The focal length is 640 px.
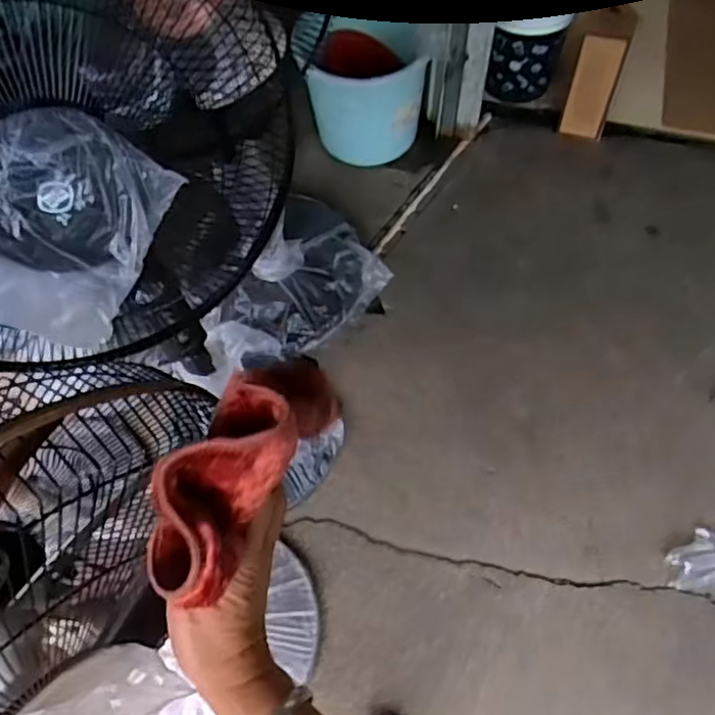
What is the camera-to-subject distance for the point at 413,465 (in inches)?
52.66

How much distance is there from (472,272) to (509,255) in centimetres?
9.0

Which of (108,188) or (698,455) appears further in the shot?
(698,455)

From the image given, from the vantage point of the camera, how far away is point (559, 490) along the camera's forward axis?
4.129 feet

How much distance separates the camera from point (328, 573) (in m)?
1.268

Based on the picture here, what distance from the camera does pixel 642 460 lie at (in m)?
1.362

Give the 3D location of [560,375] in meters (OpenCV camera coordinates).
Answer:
(0.429, 0.038, 1.348)

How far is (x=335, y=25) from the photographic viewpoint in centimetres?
143.1

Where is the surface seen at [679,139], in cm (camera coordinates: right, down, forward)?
(83.8, -56.7, 165.8)

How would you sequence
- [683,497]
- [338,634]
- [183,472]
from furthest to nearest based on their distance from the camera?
[683,497] → [338,634] → [183,472]

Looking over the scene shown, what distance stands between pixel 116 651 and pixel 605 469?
3.829ft

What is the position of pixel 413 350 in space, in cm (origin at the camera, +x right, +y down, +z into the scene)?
(12.7, -1.5, 145.1)

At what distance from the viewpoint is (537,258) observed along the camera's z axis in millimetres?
1432

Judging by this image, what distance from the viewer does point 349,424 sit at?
1388 millimetres

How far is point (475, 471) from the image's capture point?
4.313ft

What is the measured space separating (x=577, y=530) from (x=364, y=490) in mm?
429

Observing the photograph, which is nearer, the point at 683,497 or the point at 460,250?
the point at 683,497

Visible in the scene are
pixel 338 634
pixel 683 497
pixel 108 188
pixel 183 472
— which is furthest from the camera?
pixel 683 497

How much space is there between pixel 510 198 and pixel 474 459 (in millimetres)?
646

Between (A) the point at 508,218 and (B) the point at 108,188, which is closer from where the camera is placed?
(B) the point at 108,188

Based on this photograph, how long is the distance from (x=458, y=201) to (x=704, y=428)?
754 mm

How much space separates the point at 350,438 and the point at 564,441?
0.459 metres

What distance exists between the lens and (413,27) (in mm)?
1361
